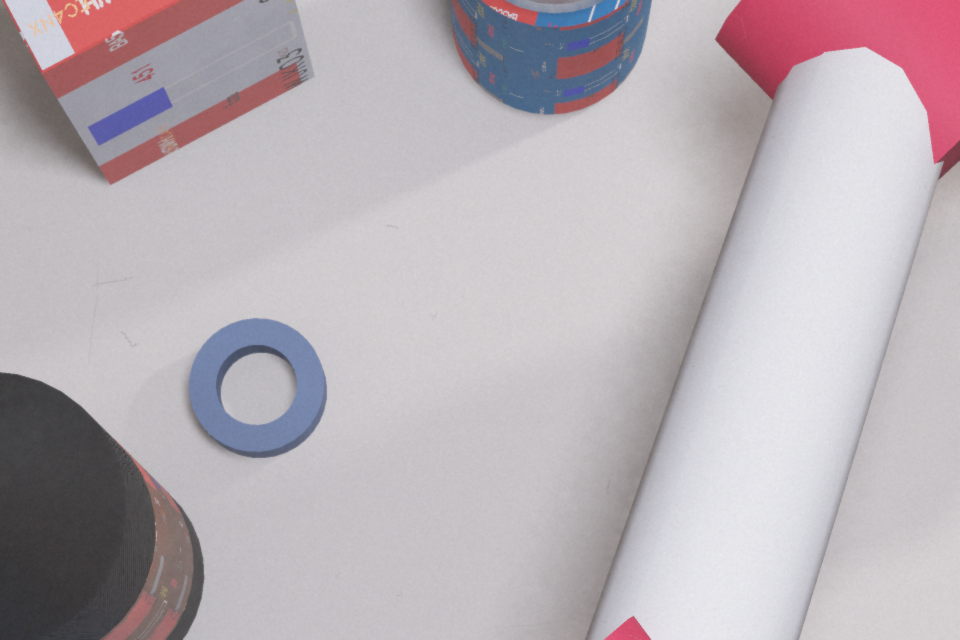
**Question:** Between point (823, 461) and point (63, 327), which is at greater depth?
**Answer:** point (63, 327)

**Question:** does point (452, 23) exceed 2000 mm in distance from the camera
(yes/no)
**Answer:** no

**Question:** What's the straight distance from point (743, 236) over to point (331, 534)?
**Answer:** 304 mm

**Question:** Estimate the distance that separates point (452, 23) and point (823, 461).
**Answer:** 358 mm

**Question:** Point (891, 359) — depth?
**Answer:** 1117 mm

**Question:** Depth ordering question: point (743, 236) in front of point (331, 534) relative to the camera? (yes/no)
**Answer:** yes

